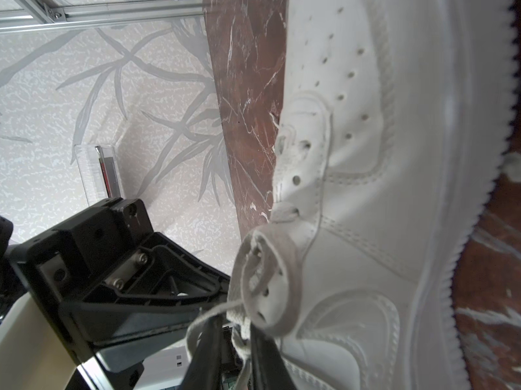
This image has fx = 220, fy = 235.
If you extend the line from the shoe at column 396, row 115 through the sole at column 481, row 34 beyond the sole at column 481, row 34, does it keep heading right or left horizontally?
Answer: Right.
Which direction, left or right as seen in the image, should the shoe at column 396, row 115 be nudged to get it closer to the sole at column 481, row 34?
Answer: Right.
